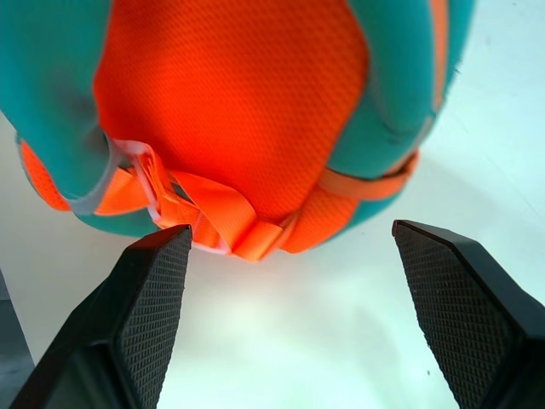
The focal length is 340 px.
Subtracting the depth of the point at column 115, row 313 from that of the point at column 169, row 223 gives 0.068 metres.
Seen from the camera, the point at column 173, row 20 lies at a depth of 0.085 metres.
The actual distance between the point at column 461, row 301 and the point at column 473, row 296 is close to 0.004 metres.
In camera coordinates, the point at column 461, row 301 has a depth of 0.070 metres.
